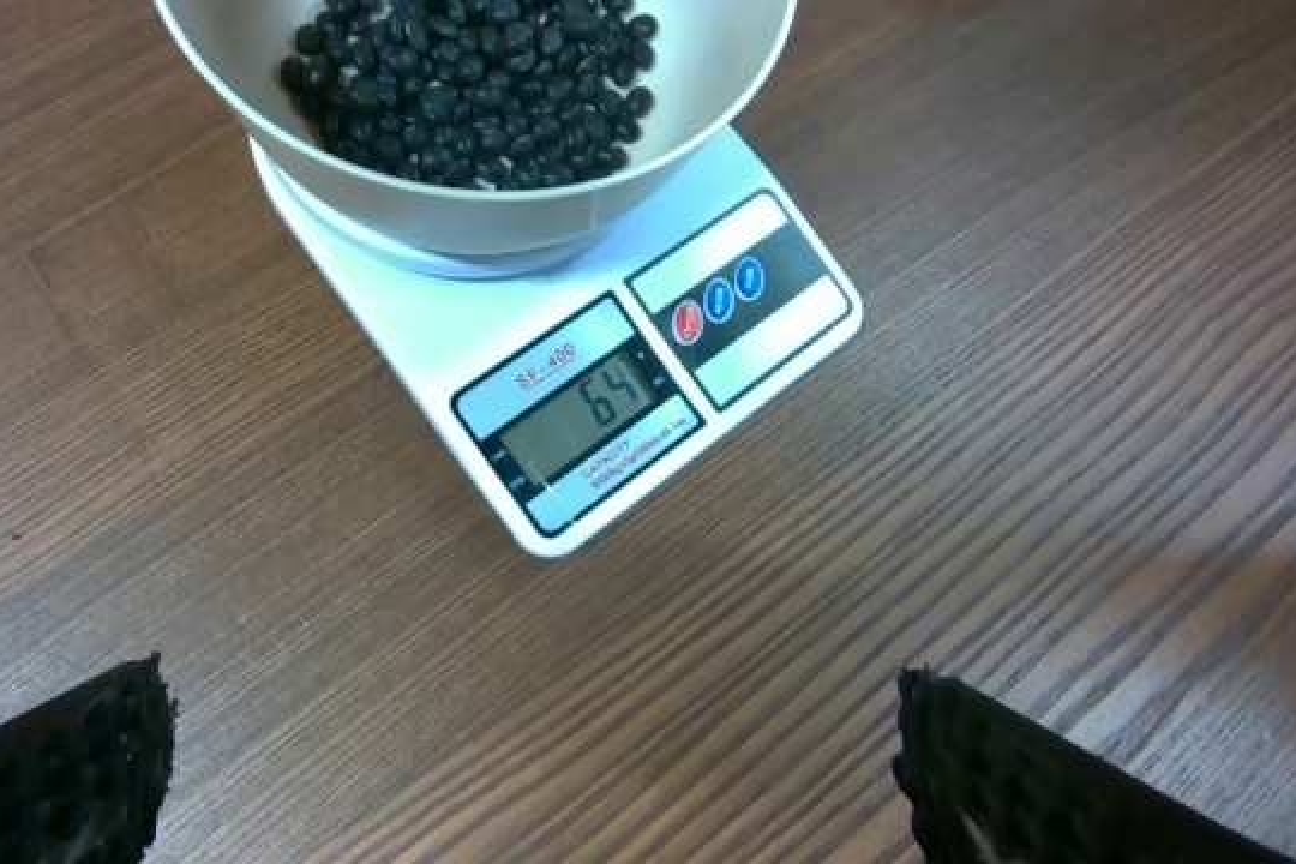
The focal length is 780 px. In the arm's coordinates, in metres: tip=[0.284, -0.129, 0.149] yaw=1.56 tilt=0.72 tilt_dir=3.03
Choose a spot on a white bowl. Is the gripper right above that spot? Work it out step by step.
White bowl: pixel (723, 37)
Spot straight below the gripper: (505, 668)
Error right in the picture ≈ 0.058 m
Error up in the picture ≈ 0.182 m
Picture right, in the arm's axes = (cos(yaw), sin(yaw)) = (cos(1.56), sin(1.56)) = (0.011, 1.000)
Picture up, in the arm's axes = (-sin(yaw), cos(yaw)) = (-1.000, 0.011)
Move = error right · picture right + error up · picture up = 0.058 · (0.011, 1.000) + 0.182 · (-1.000, 0.011) = (-0.181, 0.060) m
Target = tip + move = (0.284, -0.129) + (-0.181, 0.060) = (0.103, -0.069) m
Distance to move = √((-0.181)² + 0.060²) = 0.191 m
Lined up (within 0.02 m)? 0.191 ≥ 0.02, so no
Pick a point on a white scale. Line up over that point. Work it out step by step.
White scale: pixel (584, 370)
Spot straight below the gripper: (505, 668)
Error right in the picture ≈ 0.023 m
Error up in the picture ≈ 0.094 m
Picture right, in the arm's axes = (cos(yaw), sin(yaw)) = (cos(1.56), sin(1.56)) = (0.011, 1.000)
Picture up, in the arm's axes = (-sin(yaw), cos(yaw)) = (-1.000, 0.011)
Move = error right · picture right + error up · picture up = 0.023 · (0.011, 1.000) + 0.094 · (-1.000, 0.011) = (-0.094, 0.024) m
Target = tip + move = (0.284, -0.129) + (-0.094, 0.024) = (0.190, -0.105) m
Distance to move = √((-0.094)² + 0.024²) = 0.097 m
Lined up before moving (within 0.02 m)? 0.097 ≥ 0.02, so no
